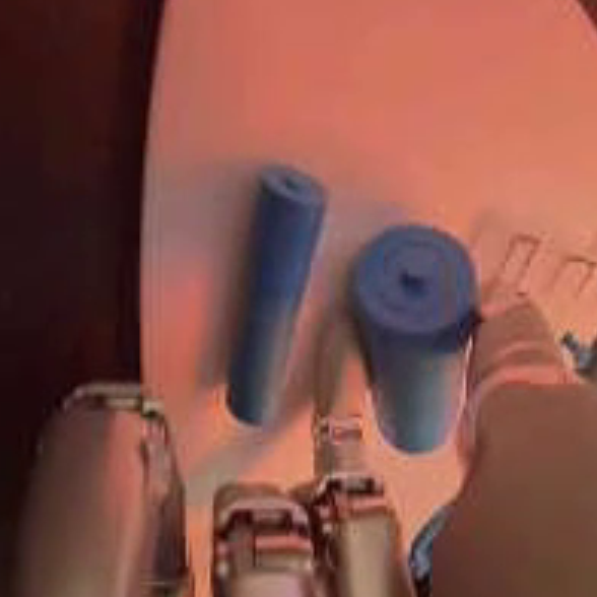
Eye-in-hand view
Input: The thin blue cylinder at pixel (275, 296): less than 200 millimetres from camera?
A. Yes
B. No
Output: A.
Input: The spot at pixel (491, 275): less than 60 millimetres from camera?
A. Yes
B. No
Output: B.
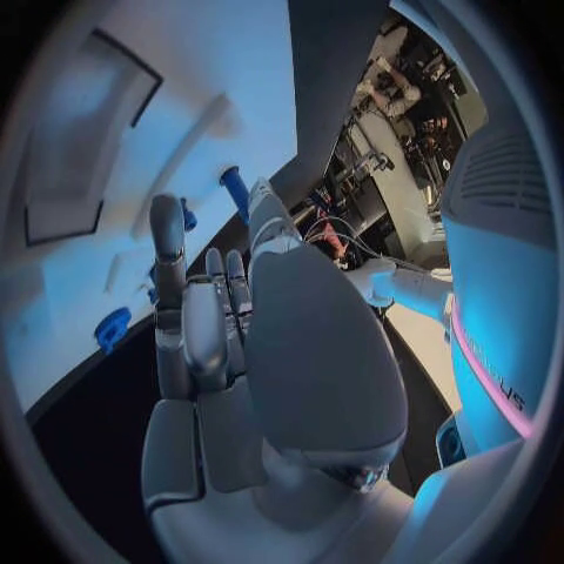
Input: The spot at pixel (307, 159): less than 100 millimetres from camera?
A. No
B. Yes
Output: A.
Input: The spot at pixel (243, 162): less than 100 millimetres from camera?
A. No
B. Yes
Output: A.
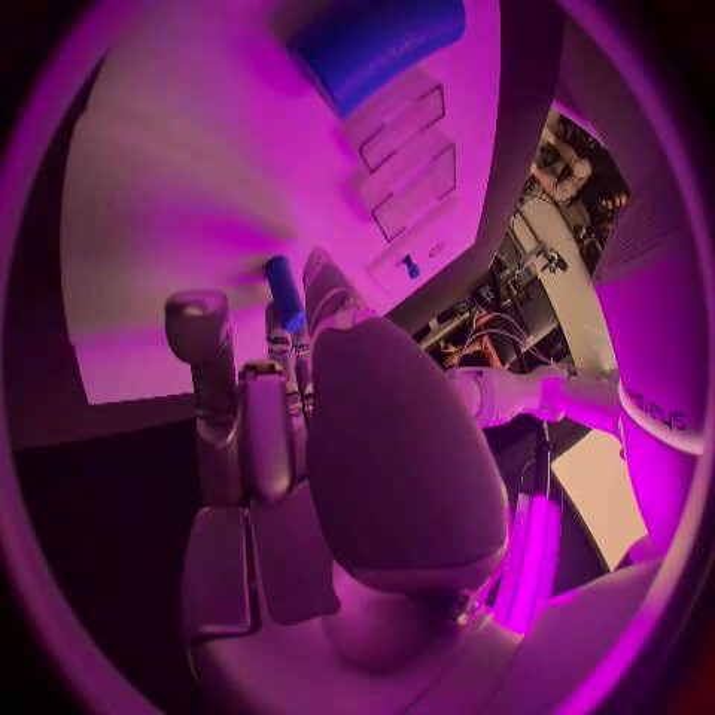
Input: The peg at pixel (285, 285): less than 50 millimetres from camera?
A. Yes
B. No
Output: B.
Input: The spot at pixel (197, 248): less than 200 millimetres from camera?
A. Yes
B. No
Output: A.
